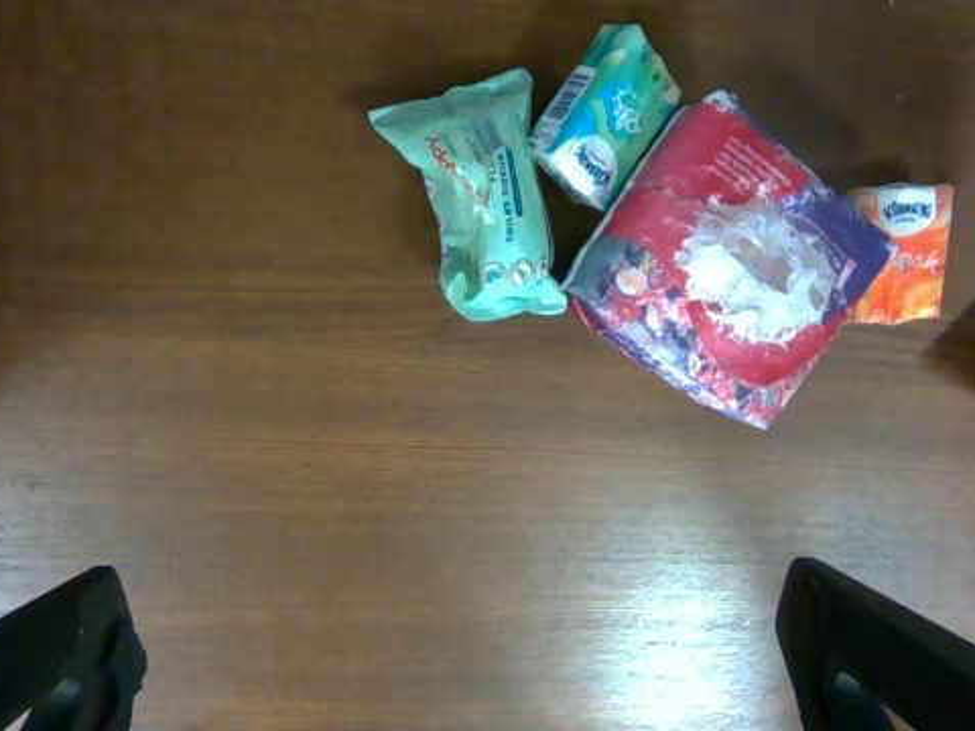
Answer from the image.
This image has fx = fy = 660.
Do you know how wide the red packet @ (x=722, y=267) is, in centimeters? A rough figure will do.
13
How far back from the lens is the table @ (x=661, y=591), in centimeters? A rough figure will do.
42
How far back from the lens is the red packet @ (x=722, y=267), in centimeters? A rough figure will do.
32
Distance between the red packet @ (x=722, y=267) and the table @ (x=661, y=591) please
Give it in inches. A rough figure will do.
8
